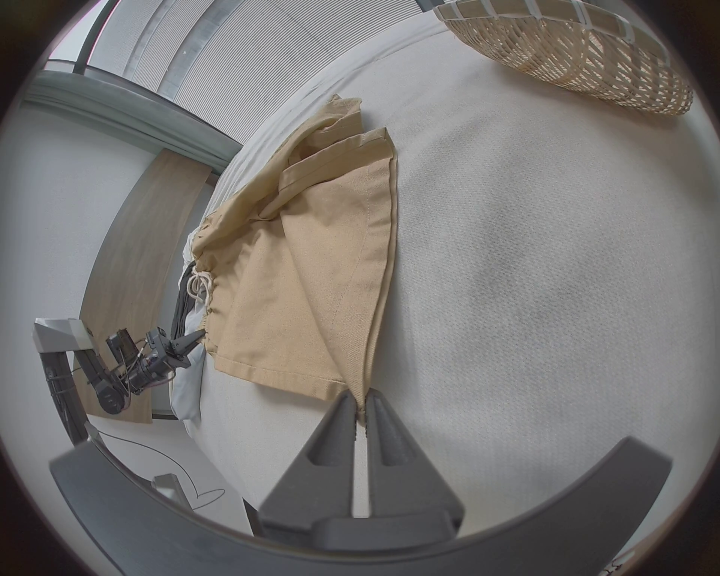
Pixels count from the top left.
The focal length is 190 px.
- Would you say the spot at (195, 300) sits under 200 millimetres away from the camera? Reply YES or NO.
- NO
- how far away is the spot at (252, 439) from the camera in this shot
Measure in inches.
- Around 7.0 inches
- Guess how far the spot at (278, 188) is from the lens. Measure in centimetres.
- Around 19.0 centimetres
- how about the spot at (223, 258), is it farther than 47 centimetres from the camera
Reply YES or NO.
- NO
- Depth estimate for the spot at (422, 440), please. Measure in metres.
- Around 0.088 metres
